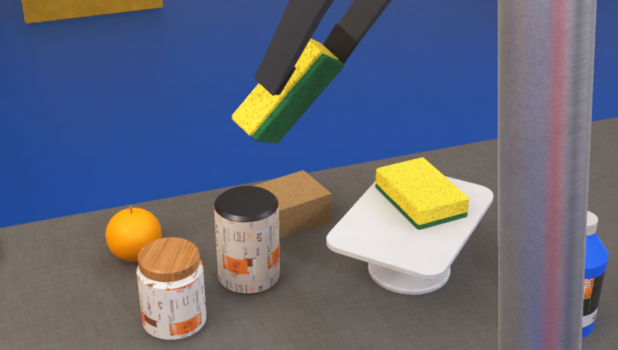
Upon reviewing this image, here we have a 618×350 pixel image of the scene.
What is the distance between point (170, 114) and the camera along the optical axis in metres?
2.855

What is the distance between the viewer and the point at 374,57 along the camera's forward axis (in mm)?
3236

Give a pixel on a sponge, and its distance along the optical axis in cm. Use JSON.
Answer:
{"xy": [293, 99], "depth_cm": 76.4}

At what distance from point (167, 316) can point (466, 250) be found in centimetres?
39.4

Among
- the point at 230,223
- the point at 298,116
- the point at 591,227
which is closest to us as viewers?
the point at 298,116

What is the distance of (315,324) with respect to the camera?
1027mm

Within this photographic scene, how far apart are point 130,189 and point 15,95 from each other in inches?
29.21

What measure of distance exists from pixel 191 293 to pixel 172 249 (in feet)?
0.170

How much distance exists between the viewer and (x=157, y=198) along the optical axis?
2.430 m

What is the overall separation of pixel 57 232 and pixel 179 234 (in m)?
0.158

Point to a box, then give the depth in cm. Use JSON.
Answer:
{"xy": [299, 202], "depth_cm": 116.5}

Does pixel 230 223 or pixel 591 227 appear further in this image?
pixel 230 223

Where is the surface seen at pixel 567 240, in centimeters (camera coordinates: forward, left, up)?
(59.3, -16.8, -4.3)

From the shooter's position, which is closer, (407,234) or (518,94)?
(518,94)

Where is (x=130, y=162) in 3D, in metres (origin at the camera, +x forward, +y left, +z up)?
(2.593, 0.506, 0.034)

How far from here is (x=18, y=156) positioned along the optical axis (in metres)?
2.623

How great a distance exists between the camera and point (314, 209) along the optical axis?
118.0 cm

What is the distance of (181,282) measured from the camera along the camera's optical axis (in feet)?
3.165

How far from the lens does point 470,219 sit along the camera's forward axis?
106.4cm
